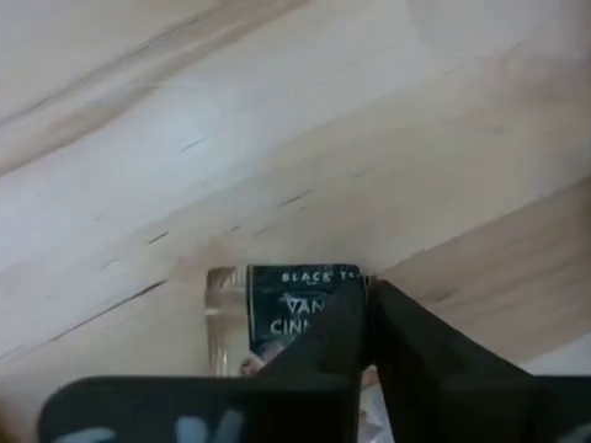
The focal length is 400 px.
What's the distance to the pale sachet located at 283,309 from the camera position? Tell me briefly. Somewhere near 10.8 centimetres.
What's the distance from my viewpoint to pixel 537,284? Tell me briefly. It's about 11.1 centimetres away.
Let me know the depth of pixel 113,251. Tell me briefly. The camera is 11.7 centimetres from pixel 113,251.
